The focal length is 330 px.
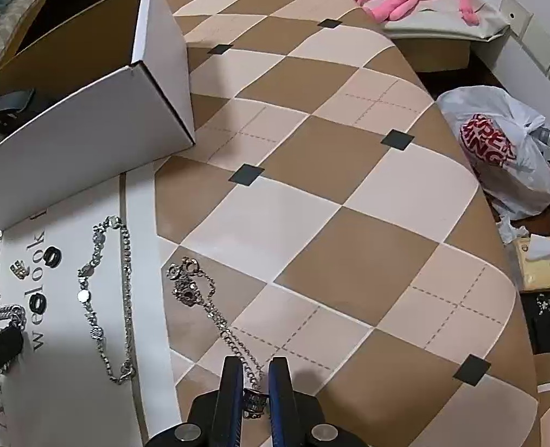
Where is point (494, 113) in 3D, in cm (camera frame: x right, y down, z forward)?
(40.6, -22.4, 50.2)

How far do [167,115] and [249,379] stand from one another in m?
0.14

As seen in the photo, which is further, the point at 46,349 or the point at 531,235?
the point at 531,235

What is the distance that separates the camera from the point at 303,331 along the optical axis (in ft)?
0.46

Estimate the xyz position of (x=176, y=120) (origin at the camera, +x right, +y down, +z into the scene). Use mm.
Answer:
(-51, -56, 166)

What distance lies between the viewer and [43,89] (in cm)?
22.1

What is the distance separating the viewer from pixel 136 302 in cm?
15.8

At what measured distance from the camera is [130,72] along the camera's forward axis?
128 millimetres

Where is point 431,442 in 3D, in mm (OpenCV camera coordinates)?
(70, 90, 110)

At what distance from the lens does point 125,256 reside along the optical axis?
16.9cm

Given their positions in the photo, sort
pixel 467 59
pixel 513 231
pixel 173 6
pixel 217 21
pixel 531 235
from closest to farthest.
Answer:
pixel 217 21 → pixel 173 6 → pixel 531 235 → pixel 513 231 → pixel 467 59

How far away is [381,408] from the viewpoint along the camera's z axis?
0.12m

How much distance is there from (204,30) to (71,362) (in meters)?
0.26

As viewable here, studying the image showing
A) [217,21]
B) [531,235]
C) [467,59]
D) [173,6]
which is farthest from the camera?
[467,59]

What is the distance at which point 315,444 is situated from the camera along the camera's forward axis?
6.4 centimetres

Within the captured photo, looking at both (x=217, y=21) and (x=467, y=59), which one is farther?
(x=467, y=59)

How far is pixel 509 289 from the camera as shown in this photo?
0.423ft

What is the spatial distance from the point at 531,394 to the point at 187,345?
17.1cm

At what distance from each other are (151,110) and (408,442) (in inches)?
7.71

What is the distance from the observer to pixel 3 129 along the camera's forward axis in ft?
0.68

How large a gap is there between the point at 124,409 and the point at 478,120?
61.8 centimetres

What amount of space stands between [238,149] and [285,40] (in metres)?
0.10

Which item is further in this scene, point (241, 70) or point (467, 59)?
point (467, 59)
